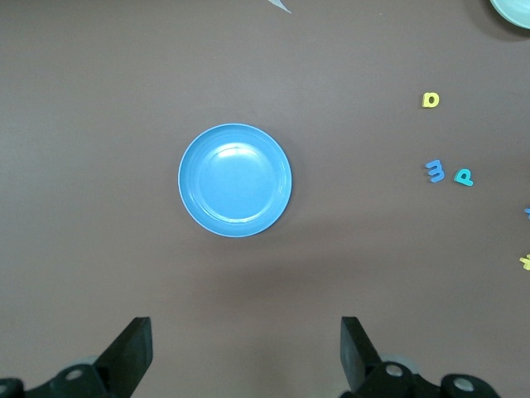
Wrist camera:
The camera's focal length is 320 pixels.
Prompt: Compute the displacement from the fingertips to the blue plate @ [234, 170] in the end-effector frame. Measure in meters.
Response: 0.049 m left; 0.083 m up; 0.416 m forward

